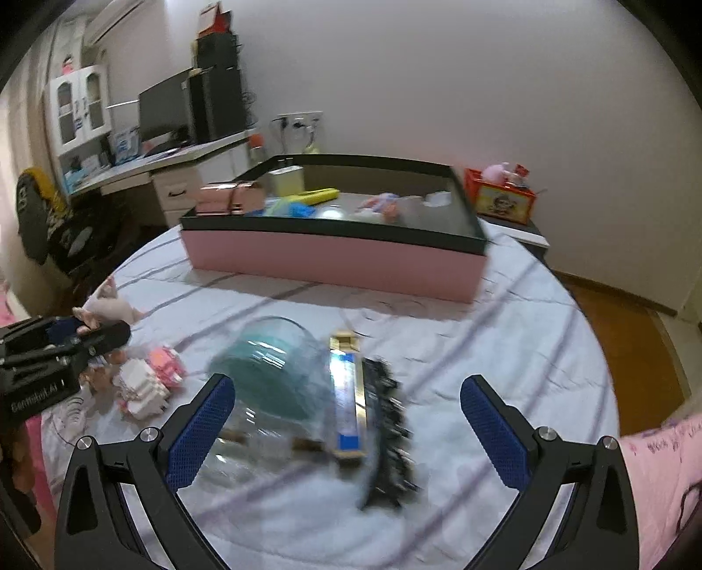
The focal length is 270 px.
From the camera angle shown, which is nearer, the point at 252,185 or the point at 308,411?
the point at 308,411

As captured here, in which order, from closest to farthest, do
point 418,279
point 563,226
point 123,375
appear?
point 123,375 → point 418,279 → point 563,226

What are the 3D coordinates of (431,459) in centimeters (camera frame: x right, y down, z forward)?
(4.5, 8.3, 11.9)

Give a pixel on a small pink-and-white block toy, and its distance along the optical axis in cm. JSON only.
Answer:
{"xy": [146, 386], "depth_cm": 12.5}

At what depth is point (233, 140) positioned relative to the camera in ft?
3.367

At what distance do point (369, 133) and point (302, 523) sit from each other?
138.5cm

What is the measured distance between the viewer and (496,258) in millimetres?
255

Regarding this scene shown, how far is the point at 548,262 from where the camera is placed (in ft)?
4.285

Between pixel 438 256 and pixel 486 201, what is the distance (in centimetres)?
107.6

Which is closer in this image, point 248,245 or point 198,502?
point 198,502

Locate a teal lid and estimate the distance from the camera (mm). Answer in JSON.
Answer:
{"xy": [272, 376], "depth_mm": 115}

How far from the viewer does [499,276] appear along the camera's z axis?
23.1 centimetres

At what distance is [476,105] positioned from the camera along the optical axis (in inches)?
35.44

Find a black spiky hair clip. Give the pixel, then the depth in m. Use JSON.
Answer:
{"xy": [390, 430], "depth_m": 0.126}

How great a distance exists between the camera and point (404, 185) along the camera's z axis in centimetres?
36.1

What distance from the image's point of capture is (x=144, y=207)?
1.758 metres

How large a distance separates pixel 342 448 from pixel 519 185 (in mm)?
1371

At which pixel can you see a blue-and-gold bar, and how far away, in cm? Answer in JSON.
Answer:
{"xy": [348, 394], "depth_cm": 13.3}

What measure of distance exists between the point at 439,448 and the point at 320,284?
0.512 feet

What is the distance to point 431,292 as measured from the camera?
20.8 cm

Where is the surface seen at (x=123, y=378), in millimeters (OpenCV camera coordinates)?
(-143, 50, 125)
